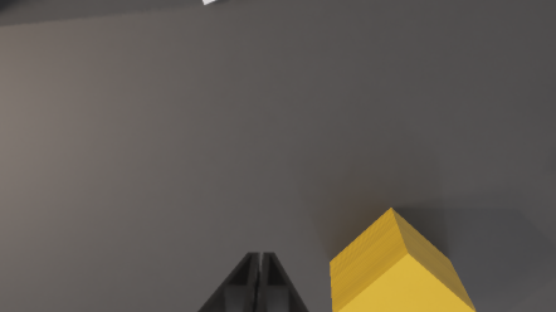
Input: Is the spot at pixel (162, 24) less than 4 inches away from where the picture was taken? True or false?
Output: False
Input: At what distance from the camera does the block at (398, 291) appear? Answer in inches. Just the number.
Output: 8
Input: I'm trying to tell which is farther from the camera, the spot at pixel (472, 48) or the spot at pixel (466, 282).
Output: spot at pixel (466, 282)
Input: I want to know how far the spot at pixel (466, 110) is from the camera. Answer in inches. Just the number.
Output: 9
